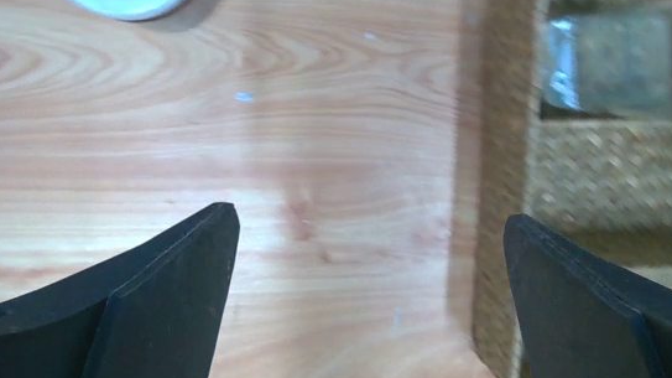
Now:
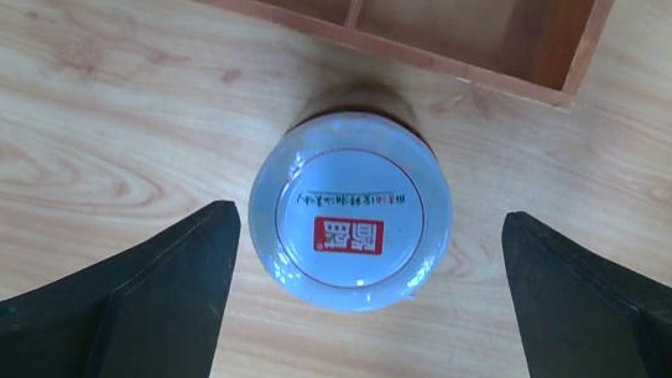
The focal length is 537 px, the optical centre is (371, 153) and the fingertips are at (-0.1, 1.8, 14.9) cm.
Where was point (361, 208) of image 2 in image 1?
out of view
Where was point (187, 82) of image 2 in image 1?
out of view
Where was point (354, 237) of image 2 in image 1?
out of view
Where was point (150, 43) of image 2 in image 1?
out of view
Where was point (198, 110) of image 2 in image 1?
out of view
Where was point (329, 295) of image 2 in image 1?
[120, 2]
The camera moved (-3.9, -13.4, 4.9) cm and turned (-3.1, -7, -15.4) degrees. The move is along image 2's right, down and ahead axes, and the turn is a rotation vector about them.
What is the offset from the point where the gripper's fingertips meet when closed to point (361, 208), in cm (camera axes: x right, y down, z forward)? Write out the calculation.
Same point in image 1: out of view, so can't triangulate
Estimated depth: about 15.7 cm
Right of the camera = (x - centre x) * depth / focal length = (361 - 371) * 15.7 / 537 = -0.3 cm
Down from the camera = (y - centre y) * depth / focal length = (208 - 153) * 15.7 / 537 = 1.6 cm
From the fingertips = (right, down, depth) - fingertips = (-0.3, 1.6, 15.7) - (-0.1, 1.8, 14.9) = (-0.2, -0.2, 0.8) cm
Would closing now pinch that exact spot? maybe
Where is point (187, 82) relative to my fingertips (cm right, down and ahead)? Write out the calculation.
Same point in image 1: out of view, so can't triangulate
Estimated depth: about 24.5 cm
Right of the camera = (x - centre x) * depth / focal length = (187 - 371) * 24.5 / 537 = -8.4 cm
Down from the camera = (y - centre y) * depth / focal length = (82 - 153) * 24.5 / 537 = -3.2 cm
From the fingertips = (right, down, depth) - fingertips = (-8.4, -3.2, 24.5) - (-0.1, 1.8, 14.9) = (-8.3, -5.0, 9.6) cm
Would closing now pinch that exact spot? no
